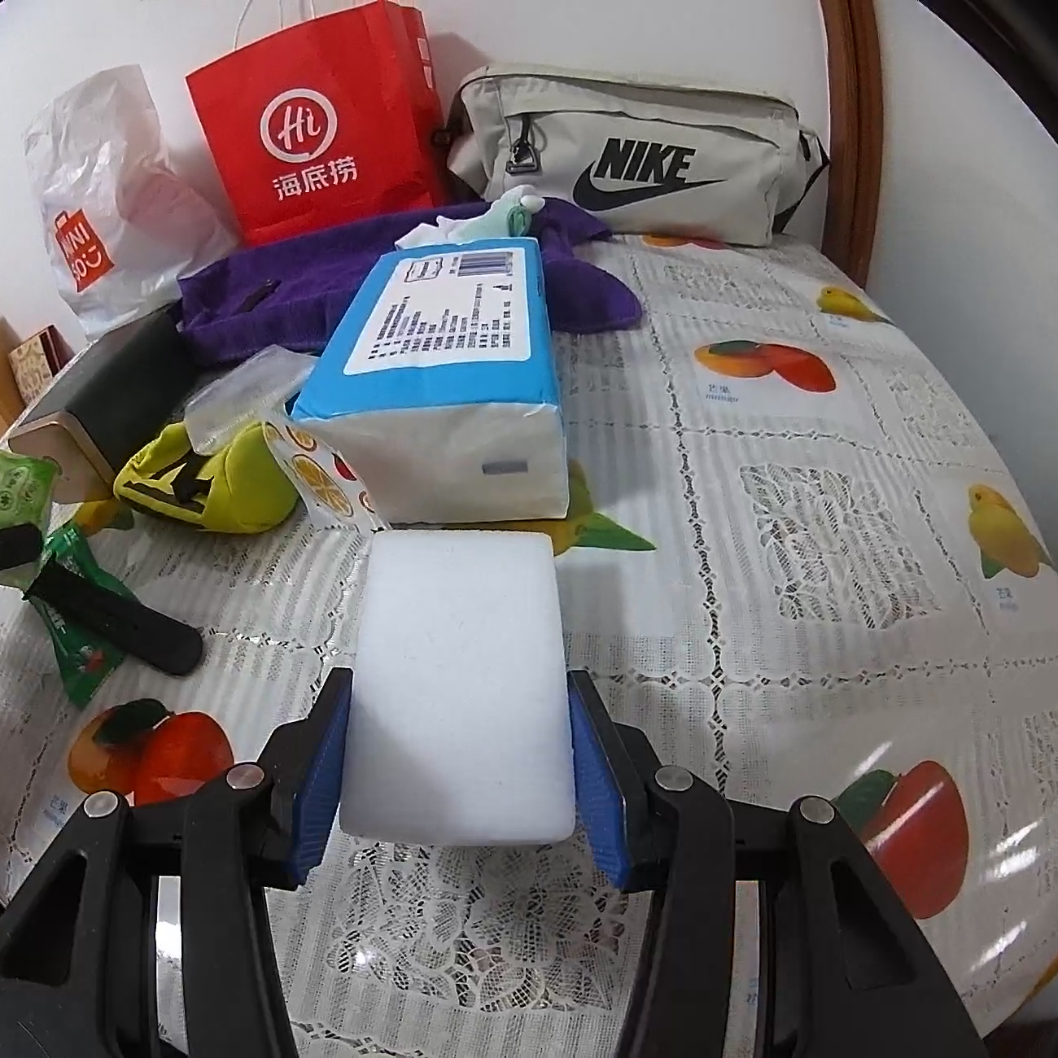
[request] With two side-by-side cameras at this spot, which would have the bigger pixel offset between views: the white sponge block located at (460, 721) or the yellow pouch?
[reply] the white sponge block
[request] To swap the yellow pouch and the white sponge block located at (460, 721), which way should someone at the camera slide the white sponge block located at (460, 721), right or left?
[reply] left
[request] If the camera photo were rotated 360 degrees, which side of the yellow pouch would the white sponge block located at (460, 721) appear on: left or right?
[reply] right
[request] To focus on the white sponge block located at (460, 721) instead of the yellow pouch, should a photographer set the lens nearer or farther?
[reply] nearer
